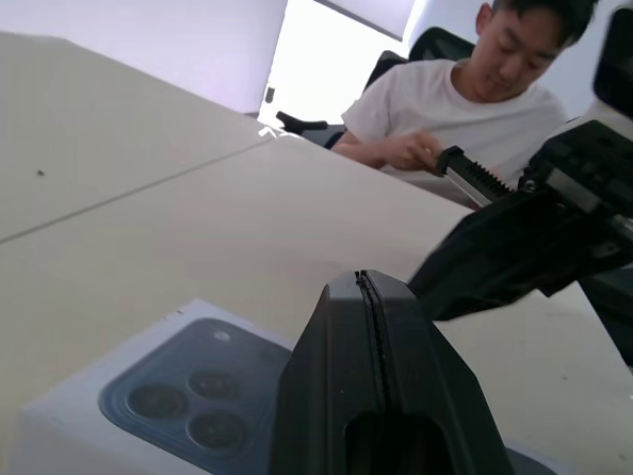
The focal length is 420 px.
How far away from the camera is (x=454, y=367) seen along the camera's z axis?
0.065 meters

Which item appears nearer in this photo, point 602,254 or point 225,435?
point 225,435

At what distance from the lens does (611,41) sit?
135mm

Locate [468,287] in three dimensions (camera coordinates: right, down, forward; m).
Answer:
(0.049, 0.016, 0.135)

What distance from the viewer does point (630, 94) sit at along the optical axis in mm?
138

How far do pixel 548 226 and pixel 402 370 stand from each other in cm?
10.7

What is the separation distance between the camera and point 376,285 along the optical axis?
3.28 inches

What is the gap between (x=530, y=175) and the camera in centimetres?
15.5

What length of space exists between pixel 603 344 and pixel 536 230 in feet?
0.897

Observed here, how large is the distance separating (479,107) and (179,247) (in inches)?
31.84

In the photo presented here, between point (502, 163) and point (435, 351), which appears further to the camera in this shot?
point (502, 163)

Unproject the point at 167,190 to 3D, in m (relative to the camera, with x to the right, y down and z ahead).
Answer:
(-0.113, -0.036, 0.322)

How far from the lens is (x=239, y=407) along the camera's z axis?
114mm

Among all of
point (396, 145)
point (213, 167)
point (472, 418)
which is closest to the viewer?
point (472, 418)

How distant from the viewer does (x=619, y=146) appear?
142 mm

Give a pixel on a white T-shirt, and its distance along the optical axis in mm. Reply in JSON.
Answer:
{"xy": [460, 107], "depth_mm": 890}

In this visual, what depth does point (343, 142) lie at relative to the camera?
3.163 ft

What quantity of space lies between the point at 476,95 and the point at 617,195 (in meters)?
0.837
